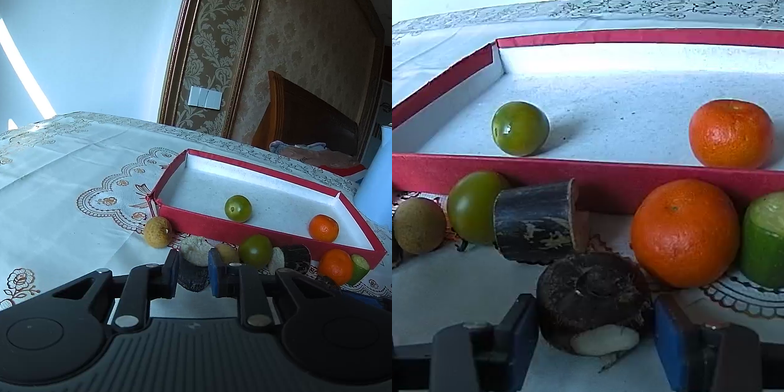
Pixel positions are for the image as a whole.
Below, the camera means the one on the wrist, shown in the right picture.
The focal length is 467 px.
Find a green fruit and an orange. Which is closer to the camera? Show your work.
Green fruit: pixel (520, 129), depth ≈ 26.9 cm
Orange: pixel (730, 133), depth ≈ 22.0 cm
Depths: 22.0 < 26.9
Closer: orange
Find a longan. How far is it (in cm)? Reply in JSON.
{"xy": [420, 224], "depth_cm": 21.4}
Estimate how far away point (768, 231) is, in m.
0.16
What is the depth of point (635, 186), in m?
0.21
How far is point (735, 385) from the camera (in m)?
0.07
